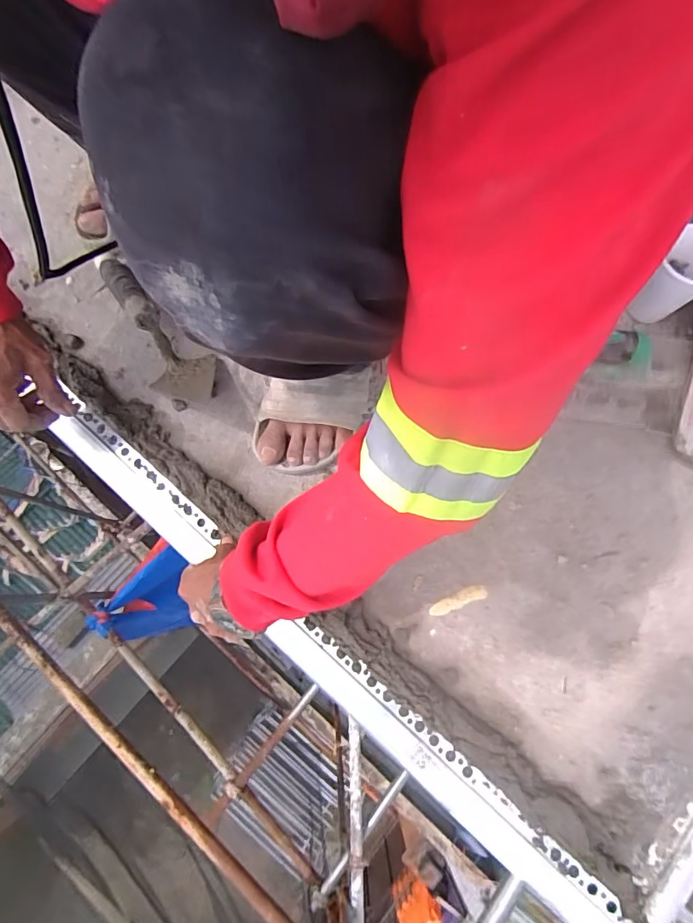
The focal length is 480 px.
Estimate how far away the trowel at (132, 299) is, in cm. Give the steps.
Edge pixels: (94, 261), (215, 384)
True span ≈ 19.8 cm
Apparent span = √((215 - 94)² + (384 - 261)²) = 173 px
Distance = focal length · true span / apparent span = 480 · 19.8 / 173 = 54.9 cm
